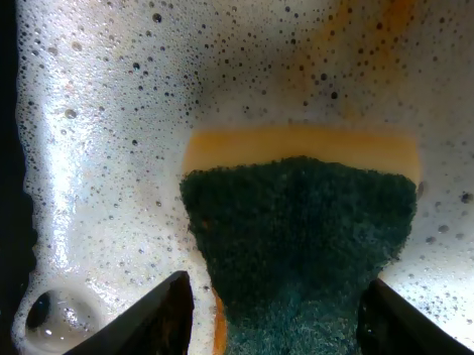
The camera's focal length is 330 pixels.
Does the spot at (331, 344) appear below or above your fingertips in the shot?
In the shot, the spot at (331, 344) is below the fingertips.

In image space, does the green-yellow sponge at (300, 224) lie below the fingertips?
No.

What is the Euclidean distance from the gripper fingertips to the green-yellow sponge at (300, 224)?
The fingertips are 2.8 centimetres from the green-yellow sponge at (300, 224).

